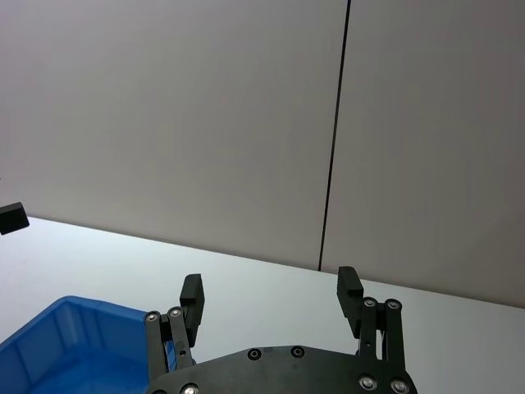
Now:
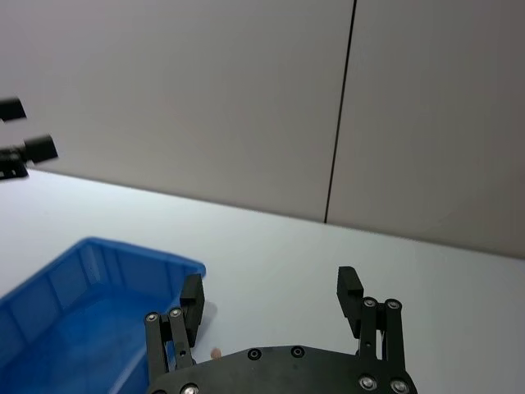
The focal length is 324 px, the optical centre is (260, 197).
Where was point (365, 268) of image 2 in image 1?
hidden
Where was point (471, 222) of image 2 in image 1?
[470, 270]
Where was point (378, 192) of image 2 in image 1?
[373, 239]
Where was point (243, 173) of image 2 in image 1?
[234, 219]
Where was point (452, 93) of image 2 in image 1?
[443, 141]
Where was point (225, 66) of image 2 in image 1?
[215, 113]
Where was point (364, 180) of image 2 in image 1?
[358, 226]
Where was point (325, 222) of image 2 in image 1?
[319, 269]
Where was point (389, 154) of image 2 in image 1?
[382, 201]
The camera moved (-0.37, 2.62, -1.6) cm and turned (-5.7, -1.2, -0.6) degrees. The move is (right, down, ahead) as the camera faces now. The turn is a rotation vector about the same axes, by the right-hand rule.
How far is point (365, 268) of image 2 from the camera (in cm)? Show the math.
Match in image 1: hidden, so can't triangulate
Depth ~ 48.5 cm
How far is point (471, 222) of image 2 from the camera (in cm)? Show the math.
Match in image 1: (470, 270)
Lens distortion: small
Without the rotation = (470, 270) rotated by (5.7, 1.2, 0.6) degrees = (475, 240)
Parallax in y = 240 - 222 = 18 px
Pixels from centre = 240 - 197 = 43 px
Depth = (focal length * move down - pixels from centre * move ahead) / parallax = (324 * 2.62 - 43 * (-1.6)) / 18 = (848.88 - (-68.8)) / 18 = 917.68 / 18 = 51.0 cm
